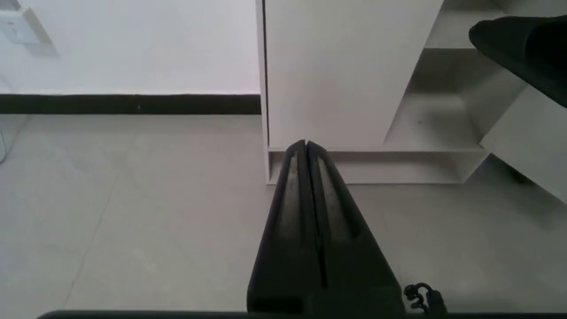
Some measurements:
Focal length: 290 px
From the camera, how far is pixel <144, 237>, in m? 0.569 m
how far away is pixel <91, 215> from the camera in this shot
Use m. 0.595 m
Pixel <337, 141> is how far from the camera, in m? 0.533 m
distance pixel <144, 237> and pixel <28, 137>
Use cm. 44.6 cm
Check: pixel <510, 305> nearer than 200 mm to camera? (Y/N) N
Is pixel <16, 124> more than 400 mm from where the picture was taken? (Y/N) Y
